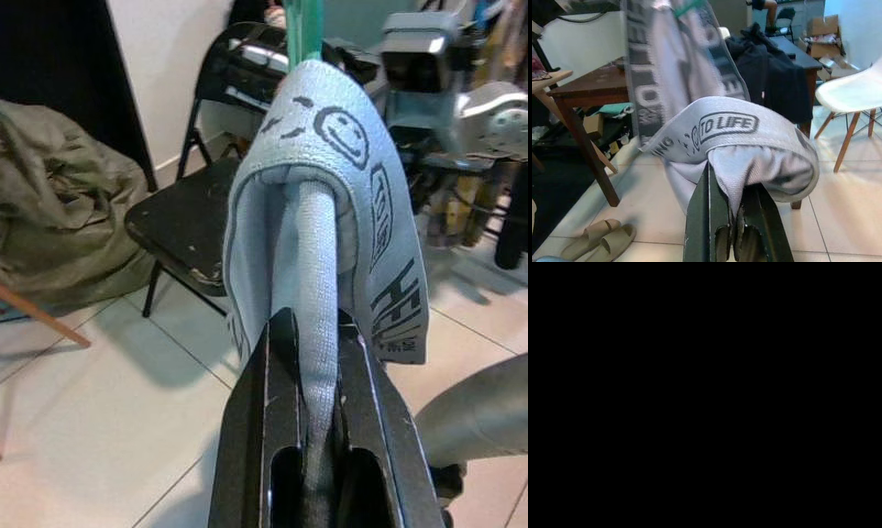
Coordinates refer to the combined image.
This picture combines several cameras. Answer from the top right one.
Input: Is the brown table at (587, 87) or pixel (826, 122) the nearer one?
Output: the brown table at (587, 87)
Input: Is pixel (725, 108) or pixel (872, 132) the nearer one?
Output: pixel (725, 108)
Input: Is pixel (596, 235) or pixel (776, 149) the nearer one?
Output: pixel (776, 149)
Input: Is pixel (764, 130) or pixel (694, 227) the nearer one?
Output: pixel (694, 227)
Input: How far apart are the brown table at (587, 87) and pixel (764, 130) in real space, point to point? No need to be exact. Write numbers in words.
Output: nine hundred thirteen millimetres
